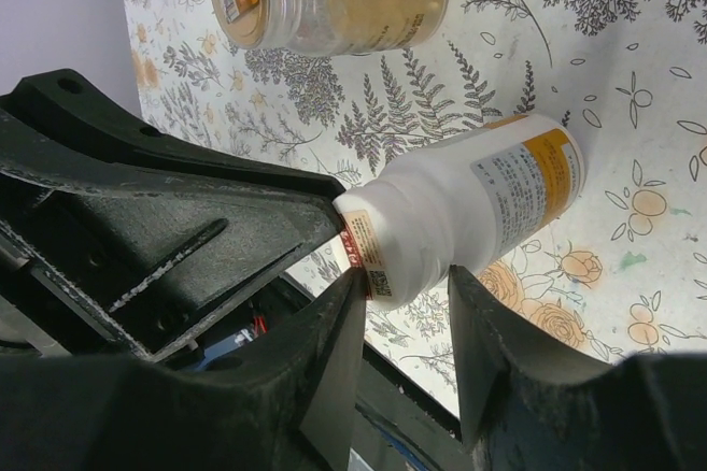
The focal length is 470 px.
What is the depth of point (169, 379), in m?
0.036
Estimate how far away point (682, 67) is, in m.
0.164
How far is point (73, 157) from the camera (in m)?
0.138
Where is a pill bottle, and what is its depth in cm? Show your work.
Location: (466, 194)
Edges: (436, 143), (489, 265)
Size in the image = sqrt((489 - 436)^2 + (265 - 143)^2) = 133 px
Physical size: about 4.5 cm
Distance from the camera = focal length * physical size / size in the image = 470 * 4.5 / 133 = 15.9 cm
